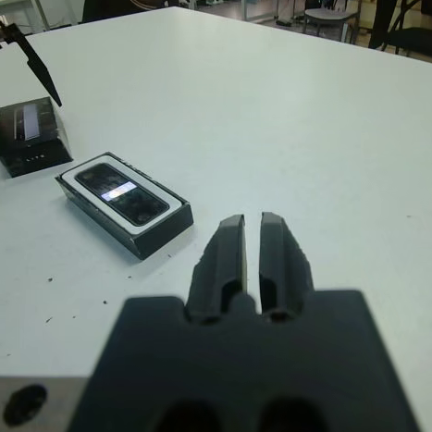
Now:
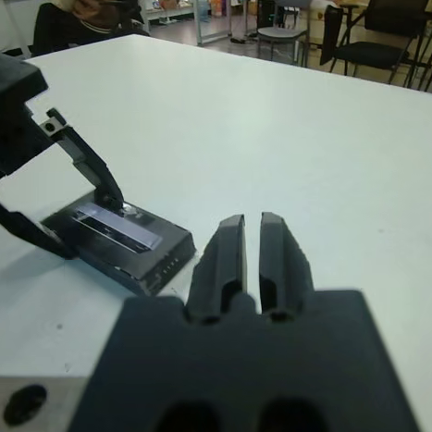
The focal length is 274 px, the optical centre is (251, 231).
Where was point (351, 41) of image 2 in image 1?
[405, 26]
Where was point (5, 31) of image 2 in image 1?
[57, 8]
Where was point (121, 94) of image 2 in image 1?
[156, 63]
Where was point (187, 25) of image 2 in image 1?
[233, 6]
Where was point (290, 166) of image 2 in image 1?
[322, 141]
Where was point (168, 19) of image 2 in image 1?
[215, 0]
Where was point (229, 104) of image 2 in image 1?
[265, 77]
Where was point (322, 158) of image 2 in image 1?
[359, 136]
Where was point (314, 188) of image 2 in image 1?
[347, 166]
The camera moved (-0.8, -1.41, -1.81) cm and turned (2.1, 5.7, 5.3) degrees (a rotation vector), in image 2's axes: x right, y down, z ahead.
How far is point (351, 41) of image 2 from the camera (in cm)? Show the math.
In image 1: (405, 26)
Lens distortion: small
Without the rotation = (405, 26) rotated by (-2.1, -5.7, -5.3) degrees = (350, 39)
Parallax in y = 39 - 41 = -2 px, too small to triangulate
Depth ~ 200.7 cm
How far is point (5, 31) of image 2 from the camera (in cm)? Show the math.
In image 1: (57, 8)
Lens distortion: too large to triangulate
Depth ~ 201.7 cm
